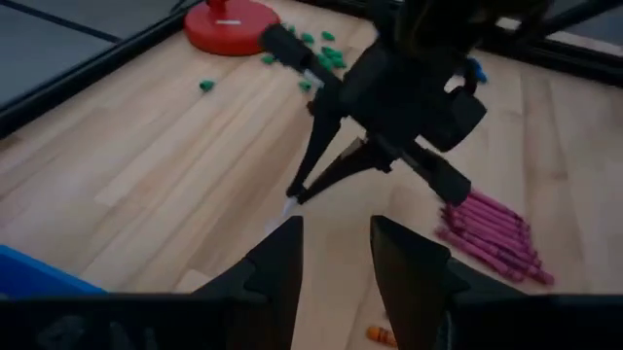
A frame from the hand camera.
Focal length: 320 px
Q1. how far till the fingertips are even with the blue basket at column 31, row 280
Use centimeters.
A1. About 7 centimeters

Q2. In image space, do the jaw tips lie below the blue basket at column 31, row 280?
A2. No

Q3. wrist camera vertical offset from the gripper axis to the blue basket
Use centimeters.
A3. Down 7 centimeters

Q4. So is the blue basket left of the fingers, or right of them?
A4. Left

